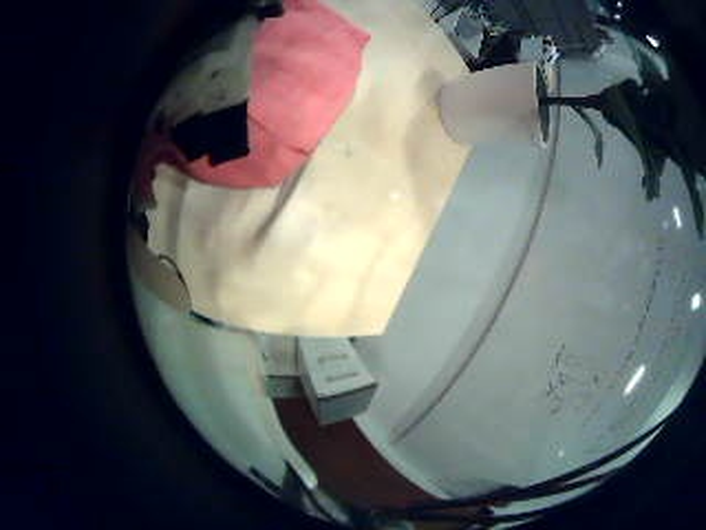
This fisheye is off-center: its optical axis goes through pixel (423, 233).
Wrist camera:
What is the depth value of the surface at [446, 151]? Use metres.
Somewhere near 0.372 m.
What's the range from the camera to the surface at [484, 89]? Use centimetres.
Close to 22.6 cm.
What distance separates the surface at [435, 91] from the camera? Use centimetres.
It's roughly 29.5 cm from the lens.
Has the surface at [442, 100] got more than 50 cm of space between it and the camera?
Nope.
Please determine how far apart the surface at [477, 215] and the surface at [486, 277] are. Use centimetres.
roughly 31.5 cm
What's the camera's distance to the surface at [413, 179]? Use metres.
The camera is 0.334 m from the surface at [413, 179].
